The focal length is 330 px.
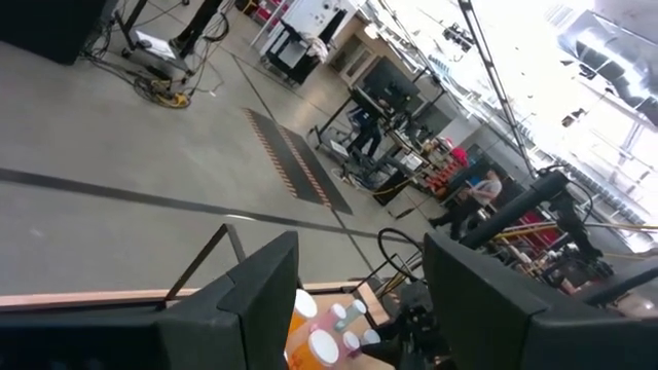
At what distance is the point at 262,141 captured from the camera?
3.432 metres

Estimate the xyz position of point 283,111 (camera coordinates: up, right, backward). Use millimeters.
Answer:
(1074, -682, -4675)

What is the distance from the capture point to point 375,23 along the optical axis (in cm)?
542.5

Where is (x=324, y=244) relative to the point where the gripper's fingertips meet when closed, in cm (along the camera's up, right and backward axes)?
(-44.5, -7.2, -265.3)

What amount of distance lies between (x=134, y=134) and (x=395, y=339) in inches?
84.20

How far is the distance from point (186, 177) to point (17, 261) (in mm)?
1072

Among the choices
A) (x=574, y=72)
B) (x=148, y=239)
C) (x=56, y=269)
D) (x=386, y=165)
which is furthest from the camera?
(x=386, y=165)

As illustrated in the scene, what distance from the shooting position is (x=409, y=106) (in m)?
4.303

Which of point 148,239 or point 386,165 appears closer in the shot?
point 148,239

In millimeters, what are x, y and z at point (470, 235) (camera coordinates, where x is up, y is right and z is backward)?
(-135, 391, -936)

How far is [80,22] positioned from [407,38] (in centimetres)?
445.7

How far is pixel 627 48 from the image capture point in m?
3.155

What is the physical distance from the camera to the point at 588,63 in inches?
131.12

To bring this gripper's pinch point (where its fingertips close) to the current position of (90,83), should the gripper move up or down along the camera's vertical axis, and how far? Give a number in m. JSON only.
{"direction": "up", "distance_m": 0.694}

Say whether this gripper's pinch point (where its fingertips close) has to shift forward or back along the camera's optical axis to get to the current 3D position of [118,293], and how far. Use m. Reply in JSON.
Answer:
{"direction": "forward", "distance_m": 0.281}

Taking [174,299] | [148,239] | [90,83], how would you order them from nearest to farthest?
[174,299] < [148,239] < [90,83]

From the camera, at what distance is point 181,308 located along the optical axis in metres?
0.059

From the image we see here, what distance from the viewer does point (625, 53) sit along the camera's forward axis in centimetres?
316.8

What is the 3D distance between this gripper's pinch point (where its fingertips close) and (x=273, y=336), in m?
0.044

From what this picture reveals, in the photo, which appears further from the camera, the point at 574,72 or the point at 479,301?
the point at 574,72

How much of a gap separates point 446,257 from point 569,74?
187.03 inches

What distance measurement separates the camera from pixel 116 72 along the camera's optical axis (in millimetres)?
2440

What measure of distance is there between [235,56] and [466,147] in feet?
12.209

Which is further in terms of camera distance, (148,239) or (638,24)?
(638,24)

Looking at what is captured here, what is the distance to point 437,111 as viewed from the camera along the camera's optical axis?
5063 millimetres

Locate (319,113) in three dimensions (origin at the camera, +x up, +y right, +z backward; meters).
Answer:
(1.246, -0.211, -5.574)

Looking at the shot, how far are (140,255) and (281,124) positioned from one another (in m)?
2.939
